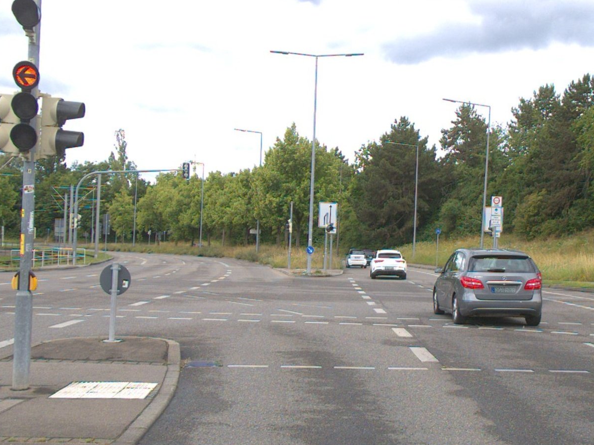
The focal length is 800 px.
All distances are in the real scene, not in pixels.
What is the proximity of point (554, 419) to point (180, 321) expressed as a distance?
9878 millimetres

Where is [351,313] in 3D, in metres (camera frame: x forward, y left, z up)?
(18.77, -1.29, -2.04)

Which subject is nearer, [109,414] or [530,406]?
[109,414]

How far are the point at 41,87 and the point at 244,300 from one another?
50.6 ft

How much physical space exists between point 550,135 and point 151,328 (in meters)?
63.6

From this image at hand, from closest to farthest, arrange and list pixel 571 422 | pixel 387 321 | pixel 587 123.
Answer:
pixel 571 422
pixel 387 321
pixel 587 123

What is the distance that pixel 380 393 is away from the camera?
8.33 metres

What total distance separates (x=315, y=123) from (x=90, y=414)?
3660cm

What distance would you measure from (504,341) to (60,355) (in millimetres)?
7036

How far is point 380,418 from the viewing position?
718 centimetres

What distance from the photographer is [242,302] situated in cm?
2211

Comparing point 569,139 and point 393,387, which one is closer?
point 393,387

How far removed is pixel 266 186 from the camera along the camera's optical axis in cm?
6157

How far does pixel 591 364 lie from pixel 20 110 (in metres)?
7.68

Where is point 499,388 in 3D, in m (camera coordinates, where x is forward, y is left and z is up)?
(8.62, -2.22, -1.74)

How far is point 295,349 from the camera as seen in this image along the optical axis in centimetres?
1160

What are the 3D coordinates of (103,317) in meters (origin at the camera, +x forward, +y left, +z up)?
(16.72, 3.98, -1.86)

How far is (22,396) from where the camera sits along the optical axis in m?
7.94

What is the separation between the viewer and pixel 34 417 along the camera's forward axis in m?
6.95

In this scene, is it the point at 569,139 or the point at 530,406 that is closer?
the point at 530,406

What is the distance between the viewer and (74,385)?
27.6 ft

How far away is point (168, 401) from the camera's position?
302 inches

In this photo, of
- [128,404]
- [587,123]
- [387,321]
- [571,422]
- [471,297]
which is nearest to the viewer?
[571,422]
